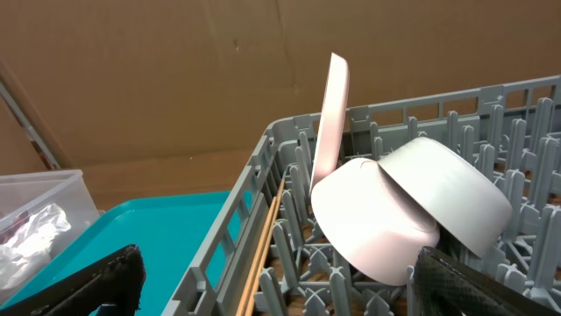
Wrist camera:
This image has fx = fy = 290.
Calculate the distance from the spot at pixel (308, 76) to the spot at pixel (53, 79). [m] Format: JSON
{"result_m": 0.682}
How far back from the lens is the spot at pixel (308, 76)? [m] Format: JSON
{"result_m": 0.566}
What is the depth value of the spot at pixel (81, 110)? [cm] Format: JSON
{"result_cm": 77.0}
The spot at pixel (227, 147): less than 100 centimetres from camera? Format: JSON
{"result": true}
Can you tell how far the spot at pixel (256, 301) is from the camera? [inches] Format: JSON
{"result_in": 10.7}
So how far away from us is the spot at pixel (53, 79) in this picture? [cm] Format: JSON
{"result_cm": 74.5}
